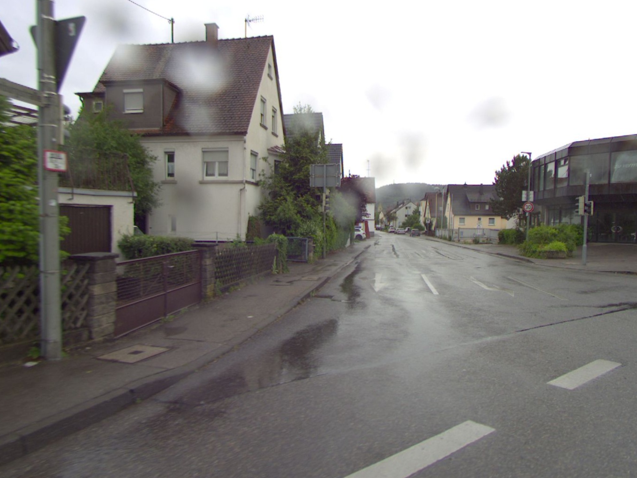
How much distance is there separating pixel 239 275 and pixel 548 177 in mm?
35924

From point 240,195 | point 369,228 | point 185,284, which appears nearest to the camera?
point 185,284

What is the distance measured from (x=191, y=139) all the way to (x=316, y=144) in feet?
22.2

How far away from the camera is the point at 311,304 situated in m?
9.27

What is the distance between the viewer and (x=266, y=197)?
2376cm

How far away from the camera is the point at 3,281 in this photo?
14.8 feet

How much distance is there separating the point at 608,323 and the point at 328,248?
694 inches

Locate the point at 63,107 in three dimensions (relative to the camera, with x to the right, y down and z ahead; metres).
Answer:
(-2.95, -1.46, 5.22)

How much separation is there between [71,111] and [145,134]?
55.9ft

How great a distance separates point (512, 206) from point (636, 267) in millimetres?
26011

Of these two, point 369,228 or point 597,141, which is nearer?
point 597,141

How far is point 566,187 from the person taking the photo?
35458mm

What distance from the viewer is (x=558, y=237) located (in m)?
26.2

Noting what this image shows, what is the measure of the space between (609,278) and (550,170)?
87.2ft

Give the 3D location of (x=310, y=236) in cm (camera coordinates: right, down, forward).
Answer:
(-36, -8, 1996)

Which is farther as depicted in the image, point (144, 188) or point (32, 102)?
point (144, 188)

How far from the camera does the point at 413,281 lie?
44.2 feet

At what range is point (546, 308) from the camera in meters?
9.36

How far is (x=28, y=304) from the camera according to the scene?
4.74 meters

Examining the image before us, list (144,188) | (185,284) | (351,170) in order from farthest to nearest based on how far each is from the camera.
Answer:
(351,170) > (144,188) > (185,284)

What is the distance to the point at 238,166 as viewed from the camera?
20.5 m

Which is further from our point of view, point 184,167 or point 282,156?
point 282,156

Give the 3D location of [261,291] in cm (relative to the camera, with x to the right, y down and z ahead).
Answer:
(-129, 112, 1032)
